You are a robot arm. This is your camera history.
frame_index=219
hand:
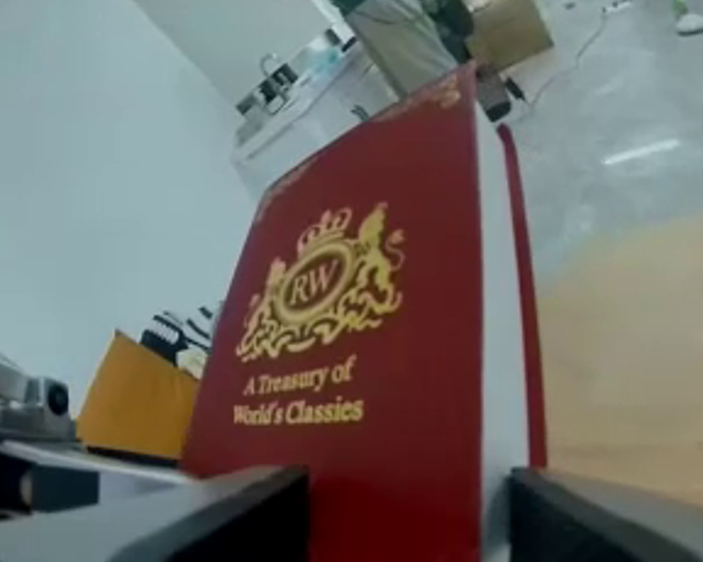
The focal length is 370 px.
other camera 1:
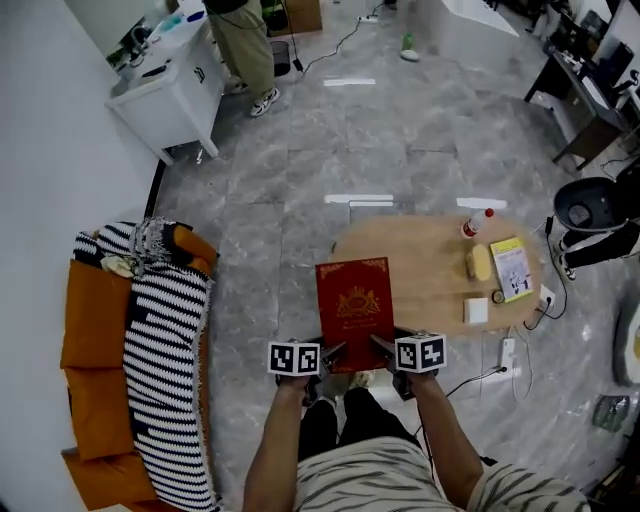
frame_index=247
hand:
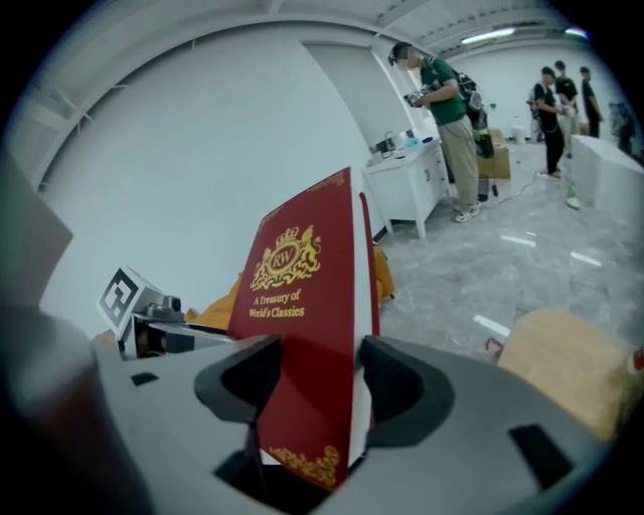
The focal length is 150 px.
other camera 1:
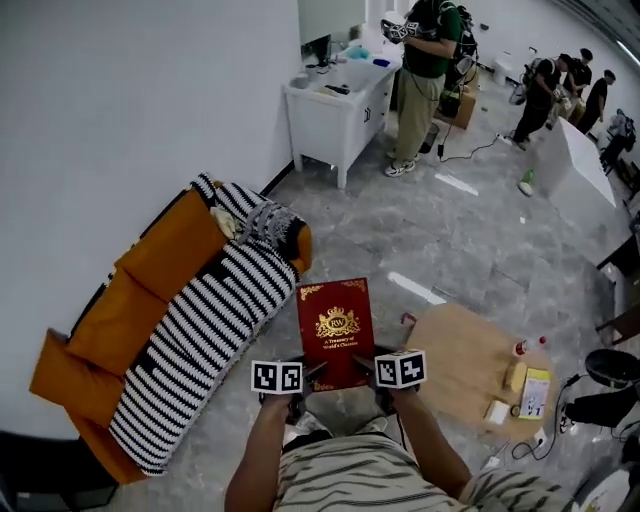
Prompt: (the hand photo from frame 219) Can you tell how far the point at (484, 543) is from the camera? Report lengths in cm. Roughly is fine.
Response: 8

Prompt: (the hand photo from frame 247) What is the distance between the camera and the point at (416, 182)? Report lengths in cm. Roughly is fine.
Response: 112

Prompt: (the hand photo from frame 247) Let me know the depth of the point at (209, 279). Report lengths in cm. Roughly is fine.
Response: 99

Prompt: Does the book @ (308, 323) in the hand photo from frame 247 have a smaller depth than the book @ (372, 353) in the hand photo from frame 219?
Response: Yep

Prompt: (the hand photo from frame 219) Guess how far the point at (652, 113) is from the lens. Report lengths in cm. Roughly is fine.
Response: 113

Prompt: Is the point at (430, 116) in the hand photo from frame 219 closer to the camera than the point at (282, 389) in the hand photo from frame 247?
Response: Nope

